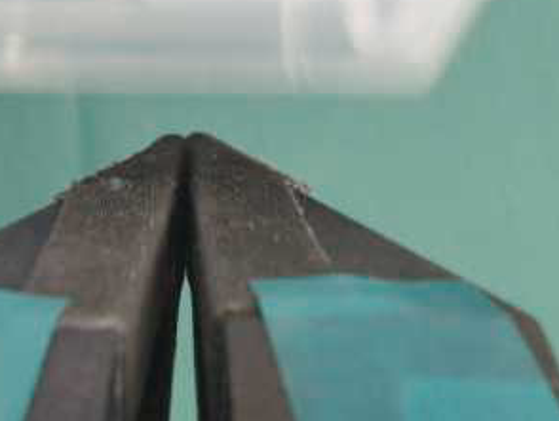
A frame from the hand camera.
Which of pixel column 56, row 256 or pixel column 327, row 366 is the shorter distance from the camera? Pixel column 327, row 366, by the look of it.
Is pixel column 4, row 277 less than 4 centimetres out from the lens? no
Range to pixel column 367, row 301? It's roughly 8.8 centimetres from the lens.
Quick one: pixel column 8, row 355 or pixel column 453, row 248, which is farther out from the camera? That's pixel column 453, row 248.
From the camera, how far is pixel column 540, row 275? Estimated at 29.9 centimetres.
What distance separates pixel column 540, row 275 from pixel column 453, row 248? It comes to 2.2 centimetres.
